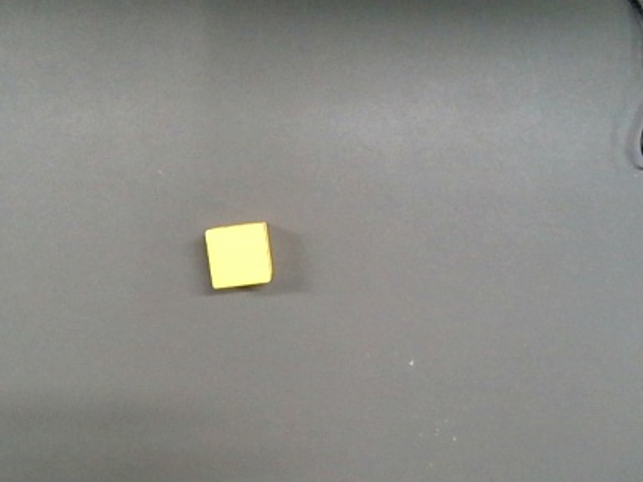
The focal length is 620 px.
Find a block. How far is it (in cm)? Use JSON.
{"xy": [240, 246], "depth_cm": 53.0}
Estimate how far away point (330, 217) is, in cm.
57.0
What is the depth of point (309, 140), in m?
0.559
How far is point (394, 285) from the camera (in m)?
0.579
